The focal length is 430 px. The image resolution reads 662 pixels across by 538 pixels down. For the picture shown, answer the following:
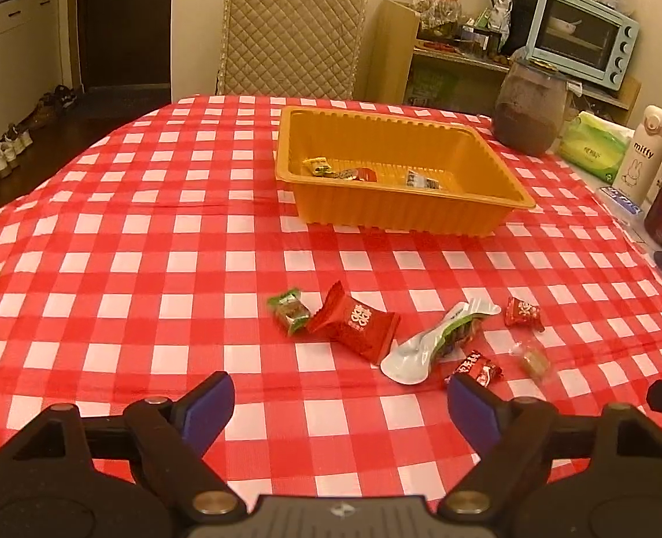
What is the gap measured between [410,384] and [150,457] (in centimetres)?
26.3

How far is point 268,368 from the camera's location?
1.016 feet

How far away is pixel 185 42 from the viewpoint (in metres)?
1.327

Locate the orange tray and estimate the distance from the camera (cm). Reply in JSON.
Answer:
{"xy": [400, 209], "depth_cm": 43.0}

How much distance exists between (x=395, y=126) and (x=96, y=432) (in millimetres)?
545

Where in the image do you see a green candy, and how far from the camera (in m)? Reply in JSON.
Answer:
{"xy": [290, 310], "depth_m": 0.340}

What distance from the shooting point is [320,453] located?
0.263 metres

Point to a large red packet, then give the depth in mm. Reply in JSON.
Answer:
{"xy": [357, 326], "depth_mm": 322}

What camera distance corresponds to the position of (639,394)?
1.046 ft

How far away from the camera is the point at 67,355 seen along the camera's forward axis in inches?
11.30

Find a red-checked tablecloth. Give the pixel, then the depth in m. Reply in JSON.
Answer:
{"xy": [134, 267], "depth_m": 0.371}

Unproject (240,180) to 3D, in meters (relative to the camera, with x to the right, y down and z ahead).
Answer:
(-0.108, -0.106, 0.503)

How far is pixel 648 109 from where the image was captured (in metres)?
0.541

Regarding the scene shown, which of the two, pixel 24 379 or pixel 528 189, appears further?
pixel 528 189

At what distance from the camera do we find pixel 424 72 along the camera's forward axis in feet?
4.836

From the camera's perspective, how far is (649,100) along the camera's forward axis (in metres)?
1.124

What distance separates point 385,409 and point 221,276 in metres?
0.185

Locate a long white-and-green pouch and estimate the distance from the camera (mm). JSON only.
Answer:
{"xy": [437, 339], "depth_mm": 301}

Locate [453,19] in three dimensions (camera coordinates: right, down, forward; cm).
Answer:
(38.8, -80.3, 118.0)

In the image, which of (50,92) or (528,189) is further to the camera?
(50,92)

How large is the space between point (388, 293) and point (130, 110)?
2.759 metres
